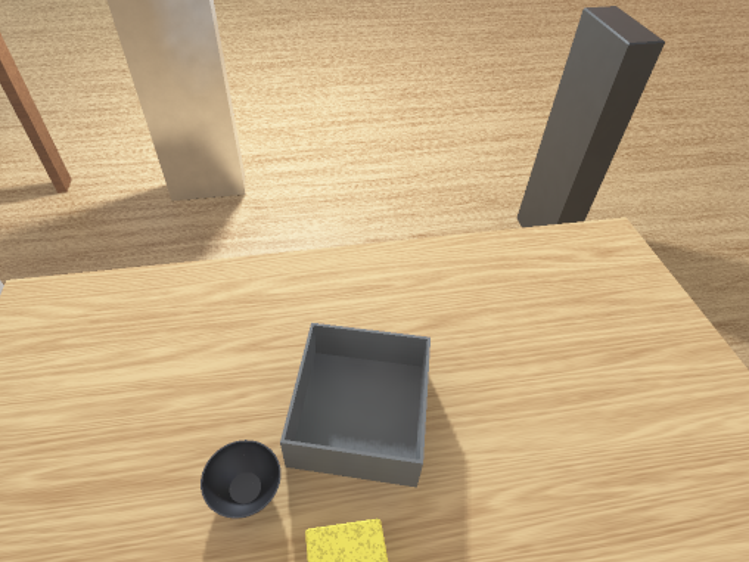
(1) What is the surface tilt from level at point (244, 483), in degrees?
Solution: Around 0°.
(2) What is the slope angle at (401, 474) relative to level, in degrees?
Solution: Around 90°.
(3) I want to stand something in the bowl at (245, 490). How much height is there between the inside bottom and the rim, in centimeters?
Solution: Around 3 cm.
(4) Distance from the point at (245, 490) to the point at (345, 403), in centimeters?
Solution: Around 15 cm.
